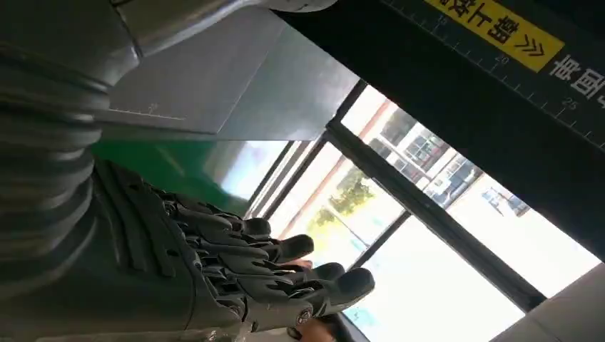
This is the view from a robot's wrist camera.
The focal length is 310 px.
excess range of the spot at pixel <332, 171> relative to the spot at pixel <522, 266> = 0.6 m
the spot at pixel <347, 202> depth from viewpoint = 2.9 m
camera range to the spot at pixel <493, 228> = 2.4 m
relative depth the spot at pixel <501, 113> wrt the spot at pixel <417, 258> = -2.4 m
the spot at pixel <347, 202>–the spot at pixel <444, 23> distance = 2.8 m
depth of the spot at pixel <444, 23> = 0.2 m
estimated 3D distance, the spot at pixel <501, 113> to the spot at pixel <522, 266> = 2.8 m
